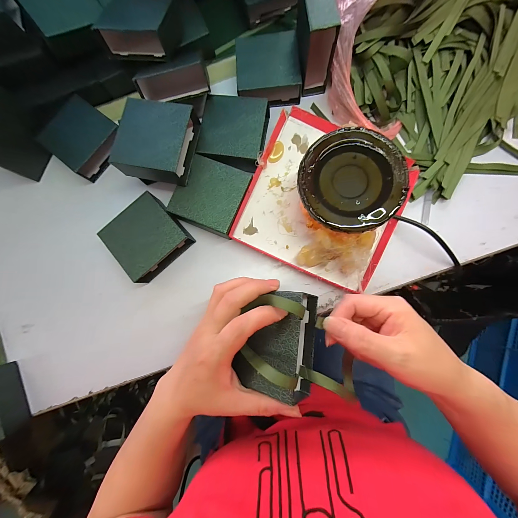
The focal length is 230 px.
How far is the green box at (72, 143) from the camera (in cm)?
34.6
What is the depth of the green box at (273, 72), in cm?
34.2
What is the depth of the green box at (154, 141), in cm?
30.0
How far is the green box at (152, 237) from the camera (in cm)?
32.3
